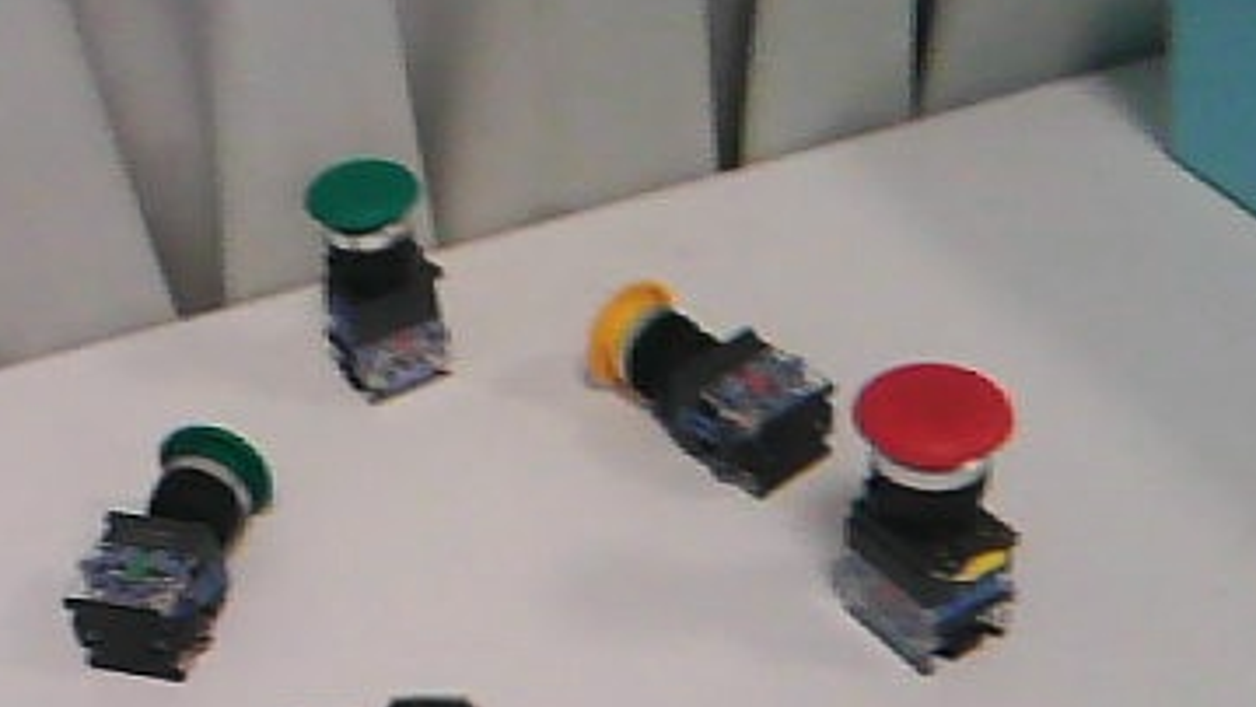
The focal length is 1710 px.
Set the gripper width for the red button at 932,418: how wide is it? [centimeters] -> 3.7 cm.
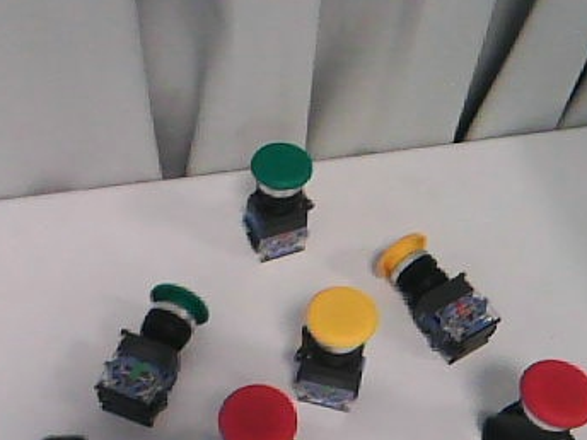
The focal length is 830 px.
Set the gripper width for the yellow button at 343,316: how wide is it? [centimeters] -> 3.7 cm.
